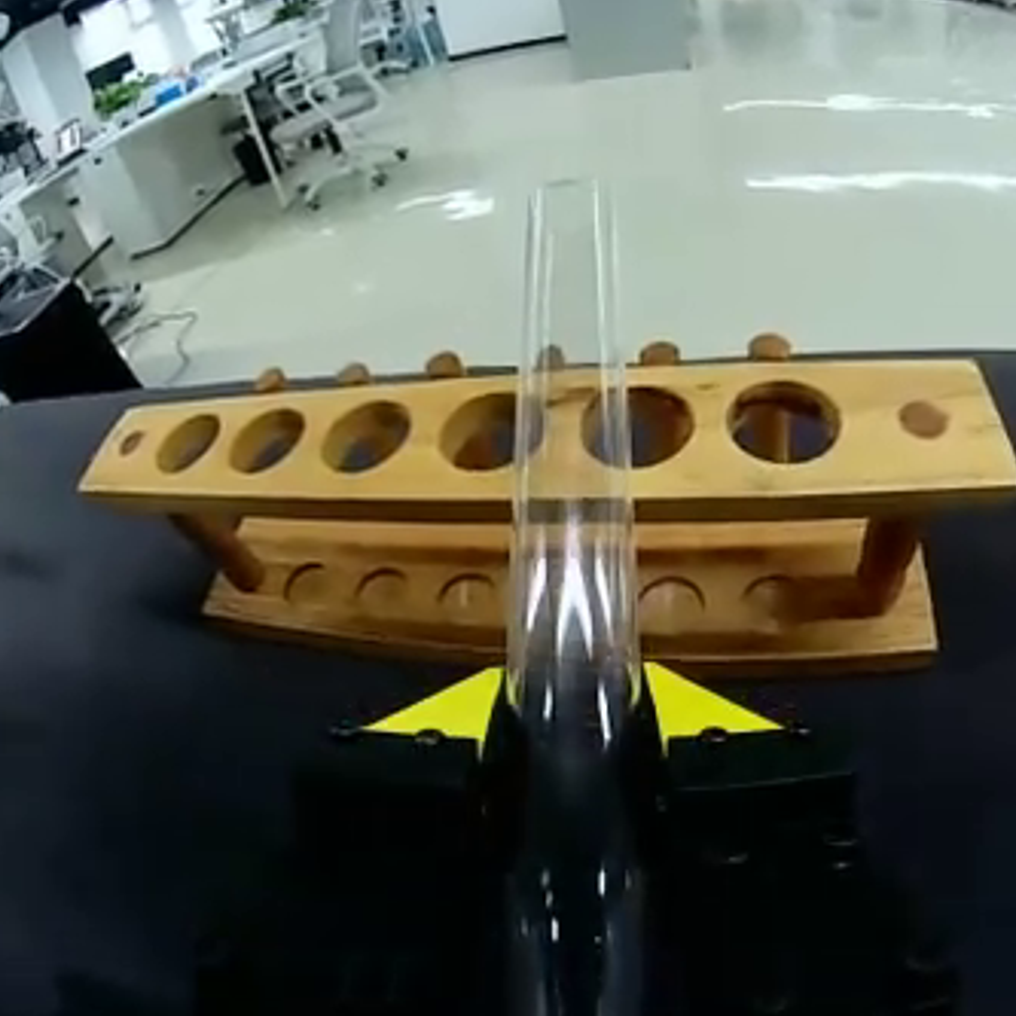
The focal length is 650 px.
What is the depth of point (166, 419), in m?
0.159
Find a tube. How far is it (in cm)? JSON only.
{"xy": [575, 904], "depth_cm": 8.1}
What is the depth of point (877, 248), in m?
1.713
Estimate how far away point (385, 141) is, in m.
3.088
